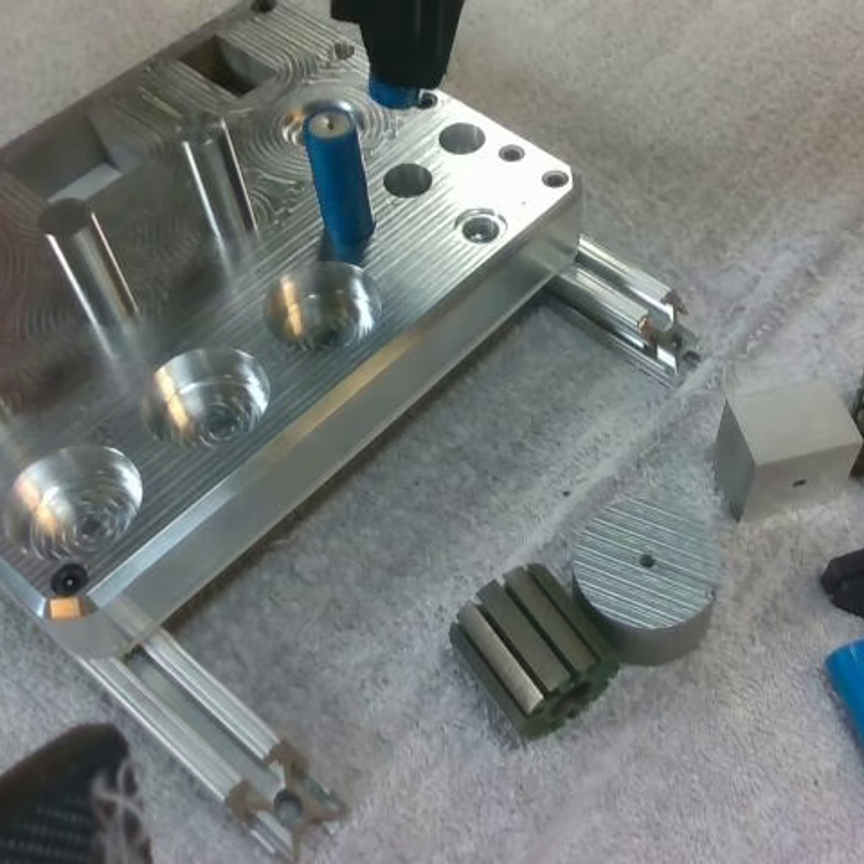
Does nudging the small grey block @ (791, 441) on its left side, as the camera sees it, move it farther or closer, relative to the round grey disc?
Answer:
farther
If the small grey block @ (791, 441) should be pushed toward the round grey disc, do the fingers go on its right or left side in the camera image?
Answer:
right
